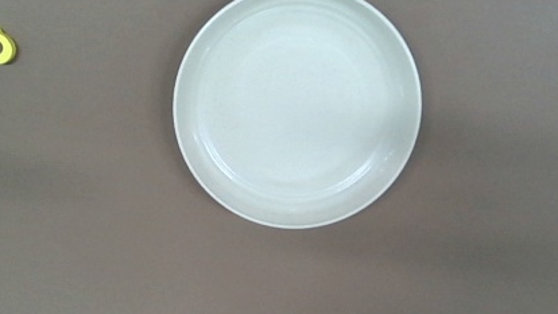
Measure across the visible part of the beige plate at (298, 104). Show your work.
Physical size ≈ 19.7 cm
Edge pixels: (173, 105), (421, 105)
Apparent size = 421 − 173 = 248 px
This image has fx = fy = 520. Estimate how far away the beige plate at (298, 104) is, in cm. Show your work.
Depth = focal length × physical size ÷ apparent size = 520 × 19.7 ÷ 248 = 41.3 cm
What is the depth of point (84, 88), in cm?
43.2
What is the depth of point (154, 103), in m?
0.437
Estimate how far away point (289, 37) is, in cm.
41.1
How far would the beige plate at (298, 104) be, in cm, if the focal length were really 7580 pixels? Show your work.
Depth = focal length × physical size ÷ apparent size = 7580 × 19.7 ÷ 248 = 602.1 cm
